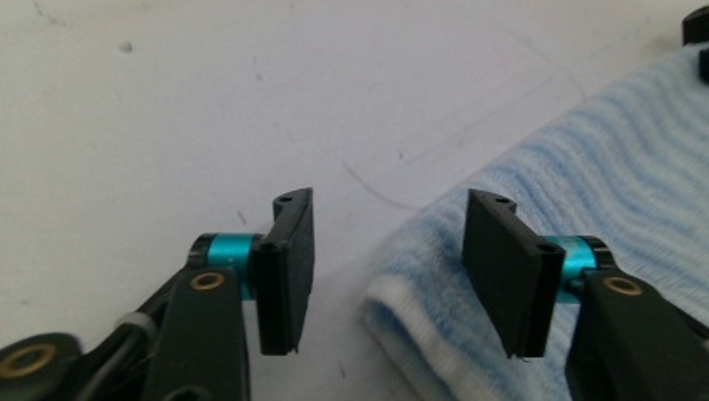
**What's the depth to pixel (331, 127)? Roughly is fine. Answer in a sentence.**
The distance between the lens and pixel (331, 127) is 6 inches.

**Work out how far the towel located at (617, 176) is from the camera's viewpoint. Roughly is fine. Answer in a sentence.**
The towel located at (617, 176) appears at a camera distance of 6 inches.

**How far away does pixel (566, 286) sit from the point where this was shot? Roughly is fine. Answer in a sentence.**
The z-distance from the camera to pixel (566, 286) is 3 inches.

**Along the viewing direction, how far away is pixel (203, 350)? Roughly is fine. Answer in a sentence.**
Pixel (203, 350) has a depth from the camera of 2 inches.

